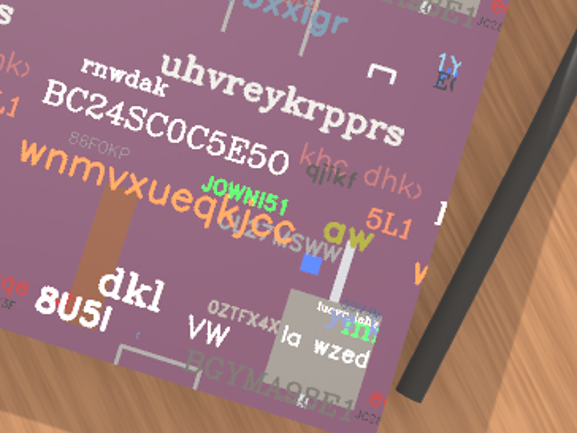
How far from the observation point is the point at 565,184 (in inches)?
6.18

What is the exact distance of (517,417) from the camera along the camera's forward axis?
155mm

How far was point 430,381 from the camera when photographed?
0.152 meters

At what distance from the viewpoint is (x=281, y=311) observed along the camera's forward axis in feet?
0.461

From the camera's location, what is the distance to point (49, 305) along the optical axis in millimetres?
145
